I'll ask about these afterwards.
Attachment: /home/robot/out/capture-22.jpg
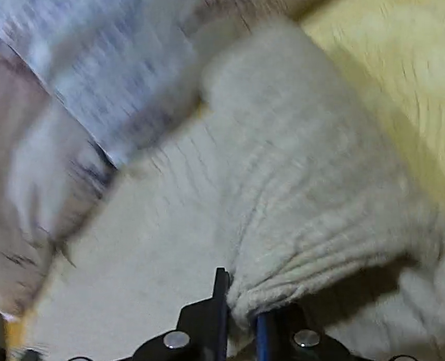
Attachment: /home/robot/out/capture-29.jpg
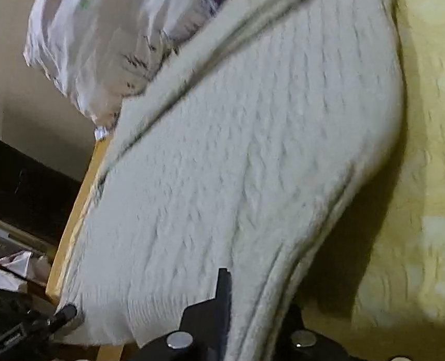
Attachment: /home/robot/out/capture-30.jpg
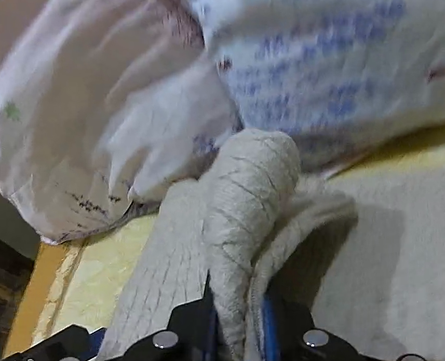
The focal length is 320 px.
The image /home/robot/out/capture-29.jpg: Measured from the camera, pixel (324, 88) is 154 mm away.
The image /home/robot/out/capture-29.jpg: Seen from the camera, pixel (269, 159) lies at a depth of 162 mm.
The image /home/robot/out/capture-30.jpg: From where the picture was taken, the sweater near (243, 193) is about 121 mm away.
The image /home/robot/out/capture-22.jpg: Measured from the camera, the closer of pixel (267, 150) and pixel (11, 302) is pixel (267, 150).
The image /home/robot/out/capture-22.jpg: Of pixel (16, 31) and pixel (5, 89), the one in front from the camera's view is pixel (16, 31).
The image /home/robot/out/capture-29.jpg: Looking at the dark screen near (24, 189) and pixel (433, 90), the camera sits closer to pixel (433, 90).
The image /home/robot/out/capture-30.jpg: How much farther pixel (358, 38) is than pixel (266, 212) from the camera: 34 mm.
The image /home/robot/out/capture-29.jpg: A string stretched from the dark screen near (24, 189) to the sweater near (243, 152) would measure 1489 mm.
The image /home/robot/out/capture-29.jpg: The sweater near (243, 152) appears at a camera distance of 186 mm.
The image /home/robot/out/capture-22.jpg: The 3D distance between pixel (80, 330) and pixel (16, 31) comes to 287 mm.
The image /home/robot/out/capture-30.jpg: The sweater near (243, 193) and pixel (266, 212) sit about 12 mm from each other.
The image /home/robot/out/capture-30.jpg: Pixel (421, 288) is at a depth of 121 mm.
